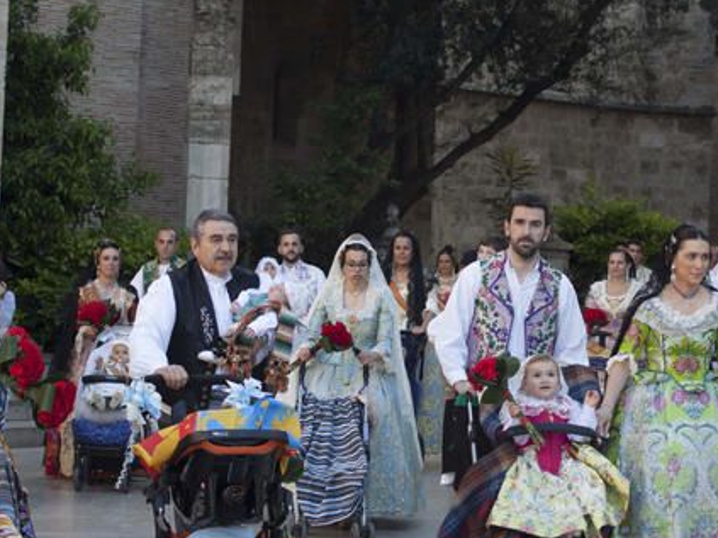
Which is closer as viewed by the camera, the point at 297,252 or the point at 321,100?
the point at 297,252

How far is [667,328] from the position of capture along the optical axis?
10.7 meters

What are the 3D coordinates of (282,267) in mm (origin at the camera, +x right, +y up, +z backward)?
(-599, 13, -17706)

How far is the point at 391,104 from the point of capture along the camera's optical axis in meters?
37.7

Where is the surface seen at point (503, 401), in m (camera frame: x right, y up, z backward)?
(0.66, -0.61, -10.34)

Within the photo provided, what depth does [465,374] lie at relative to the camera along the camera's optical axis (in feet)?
35.2

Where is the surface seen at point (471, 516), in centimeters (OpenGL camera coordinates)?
(53, -116, -1059)

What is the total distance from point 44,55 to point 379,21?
27.0 ft

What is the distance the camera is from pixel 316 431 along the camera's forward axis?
14441 mm

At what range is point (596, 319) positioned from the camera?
16.2 m

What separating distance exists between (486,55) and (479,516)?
82.2 ft

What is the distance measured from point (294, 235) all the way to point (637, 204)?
24.7m

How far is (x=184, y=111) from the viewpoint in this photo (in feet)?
120

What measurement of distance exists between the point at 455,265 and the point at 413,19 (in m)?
12.5

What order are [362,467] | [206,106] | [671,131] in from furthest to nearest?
[671,131]
[206,106]
[362,467]

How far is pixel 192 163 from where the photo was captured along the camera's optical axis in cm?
3450

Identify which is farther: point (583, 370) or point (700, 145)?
point (700, 145)

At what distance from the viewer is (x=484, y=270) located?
10984 mm

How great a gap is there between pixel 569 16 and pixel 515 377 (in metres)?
26.0

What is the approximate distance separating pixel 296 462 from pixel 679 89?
37.5 m

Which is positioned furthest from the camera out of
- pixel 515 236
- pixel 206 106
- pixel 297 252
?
pixel 206 106

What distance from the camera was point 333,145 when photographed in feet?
118

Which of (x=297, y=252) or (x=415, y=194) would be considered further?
(x=415, y=194)
